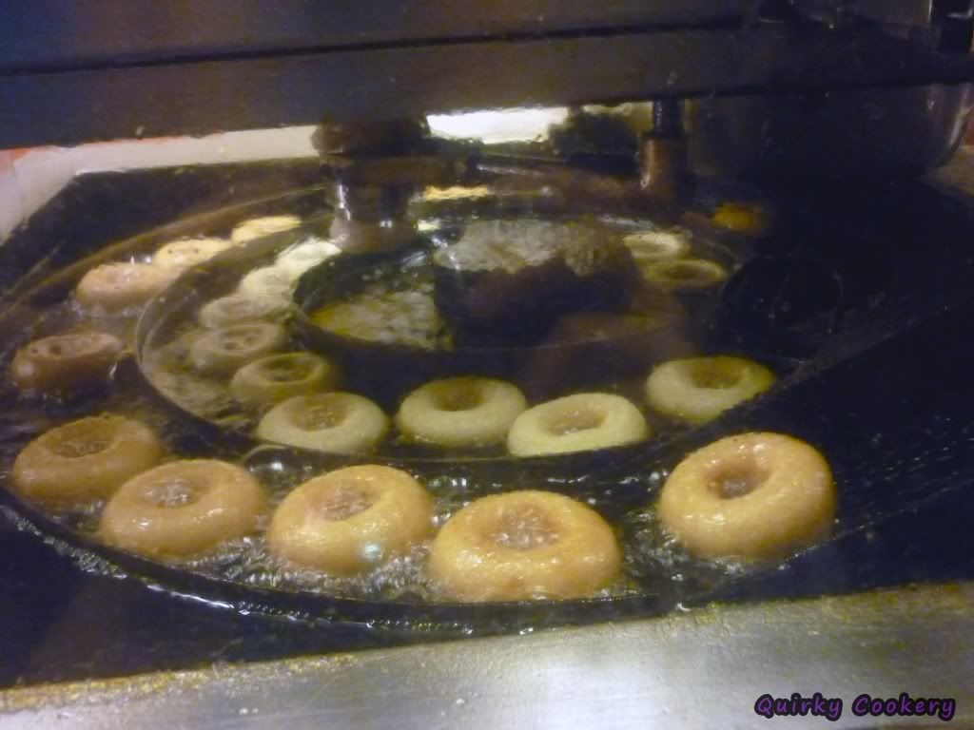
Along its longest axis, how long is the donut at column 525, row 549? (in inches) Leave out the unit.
2.0
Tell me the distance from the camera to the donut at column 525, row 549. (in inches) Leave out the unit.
14.5
